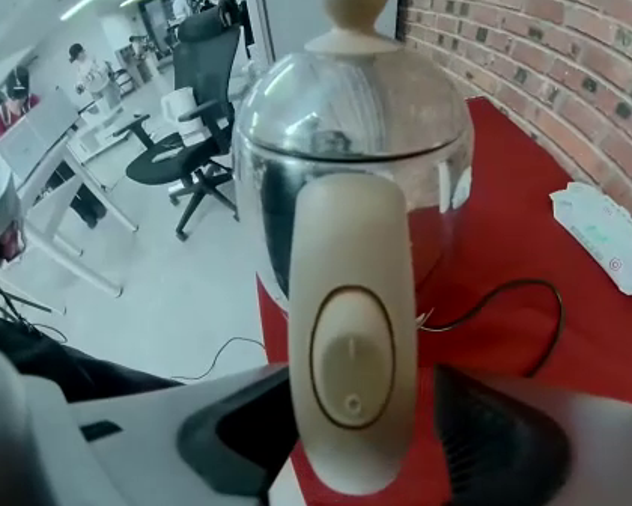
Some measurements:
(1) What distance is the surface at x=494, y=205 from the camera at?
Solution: Around 0.271 meters.
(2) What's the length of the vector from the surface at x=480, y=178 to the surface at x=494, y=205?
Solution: Around 0.064 meters.
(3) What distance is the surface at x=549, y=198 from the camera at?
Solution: Around 0.259 meters.
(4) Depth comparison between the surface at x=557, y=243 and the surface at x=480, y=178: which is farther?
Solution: The surface at x=480, y=178.
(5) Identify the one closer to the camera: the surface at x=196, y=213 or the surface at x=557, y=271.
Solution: The surface at x=557, y=271.
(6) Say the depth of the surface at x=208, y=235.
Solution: Around 1.349 meters.
